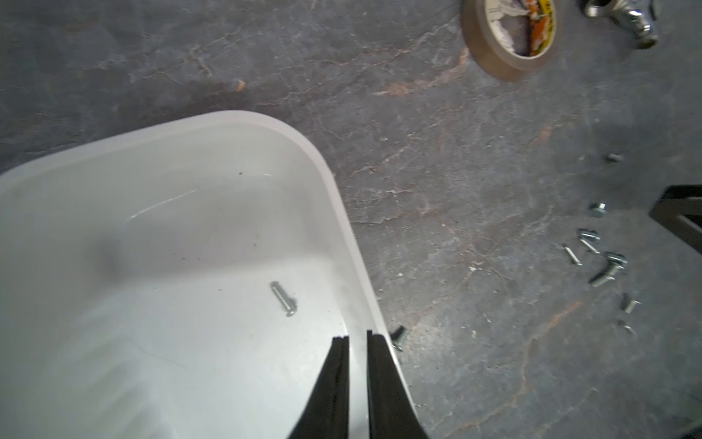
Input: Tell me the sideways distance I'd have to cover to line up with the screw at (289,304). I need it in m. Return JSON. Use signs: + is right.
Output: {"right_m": -0.048}
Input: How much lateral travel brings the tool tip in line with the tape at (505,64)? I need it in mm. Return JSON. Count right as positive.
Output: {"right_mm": 138}
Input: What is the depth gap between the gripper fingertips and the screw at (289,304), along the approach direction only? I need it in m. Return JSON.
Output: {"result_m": 0.072}
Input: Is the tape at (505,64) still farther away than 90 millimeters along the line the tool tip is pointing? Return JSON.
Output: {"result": true}
